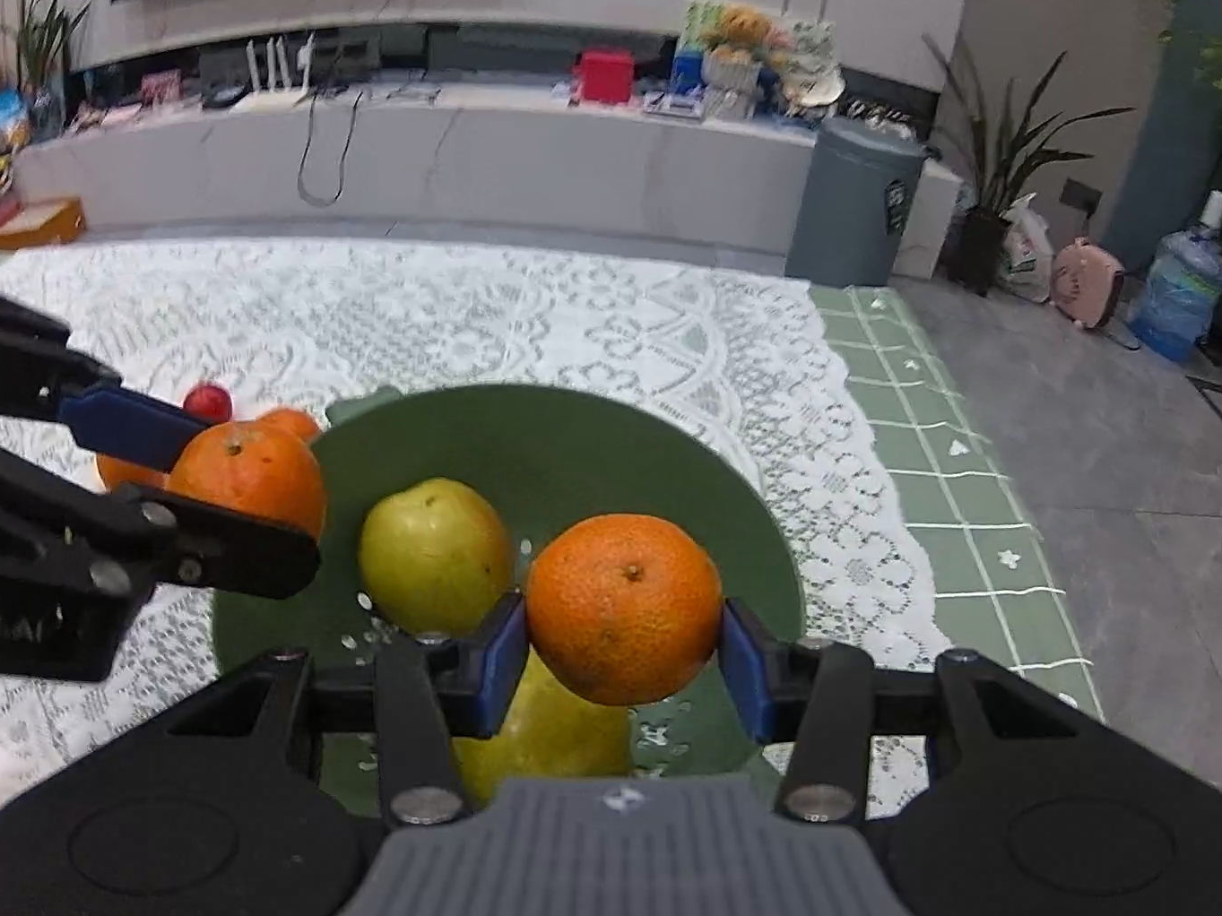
Seen from the camera, does reaching the yellow-green fruit at column 434, row 550 from its right put the hand between the orange at column 623, row 594 and the yellow-green fruit at column 434, row 550?
A) yes
B) no
Answer:
A
If the yellow-green fruit at column 434, row 550 and the orange at column 623, row 594 swapped places, would the yellow-green fruit at column 434, row 550 end up farther from the camera than it is now?
A) yes
B) no
Answer:
B
If both were identical tools, which would look larger to this wrist camera, the orange at column 623, row 594 or the yellow-green fruit at column 434, row 550?
A) the orange
B) the yellow-green fruit
Answer:
A
